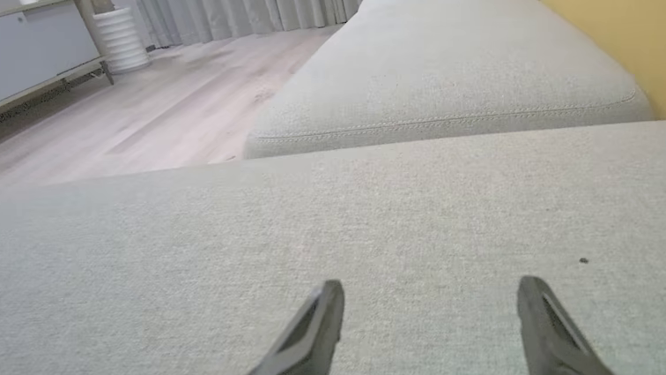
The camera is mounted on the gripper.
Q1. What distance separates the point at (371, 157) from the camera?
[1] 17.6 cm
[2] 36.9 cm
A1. 2

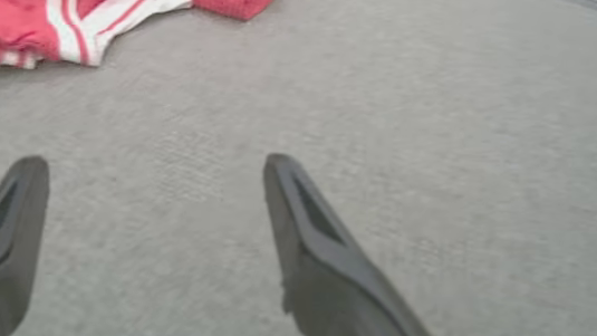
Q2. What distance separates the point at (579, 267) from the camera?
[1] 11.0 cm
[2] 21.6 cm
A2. 2

